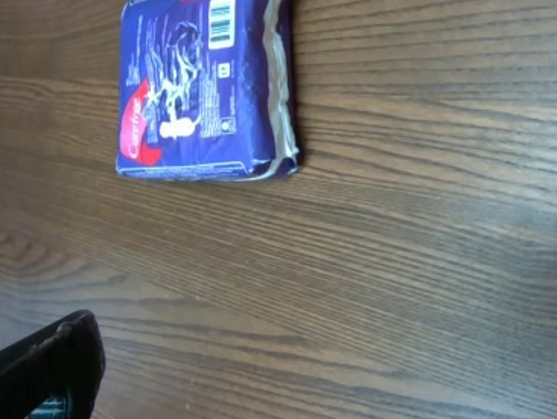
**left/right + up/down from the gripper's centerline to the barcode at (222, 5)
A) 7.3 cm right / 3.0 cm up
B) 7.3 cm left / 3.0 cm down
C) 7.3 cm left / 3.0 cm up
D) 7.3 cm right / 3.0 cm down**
C)

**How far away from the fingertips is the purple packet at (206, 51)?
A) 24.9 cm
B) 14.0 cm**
A)

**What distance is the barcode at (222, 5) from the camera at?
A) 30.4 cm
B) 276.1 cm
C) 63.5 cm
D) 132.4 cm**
A)

